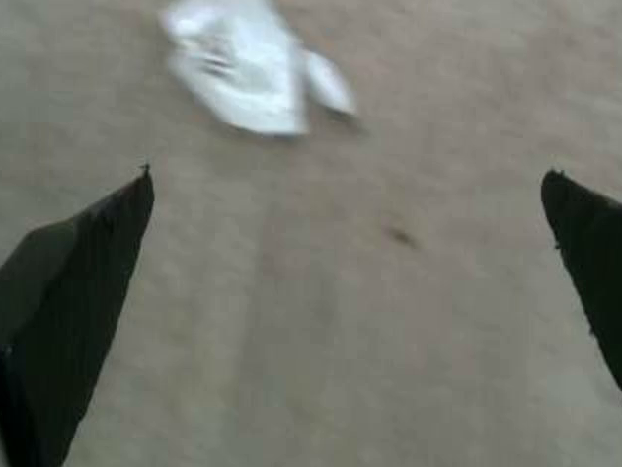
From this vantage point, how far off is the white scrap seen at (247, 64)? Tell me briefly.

The white scrap seen at (247, 64) sits about 9.3 inches away.

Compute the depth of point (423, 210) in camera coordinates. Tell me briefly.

Around 9.2 inches.

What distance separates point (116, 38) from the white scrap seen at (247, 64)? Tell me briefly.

approx 2.8 inches

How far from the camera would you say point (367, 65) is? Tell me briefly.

9.7 inches.

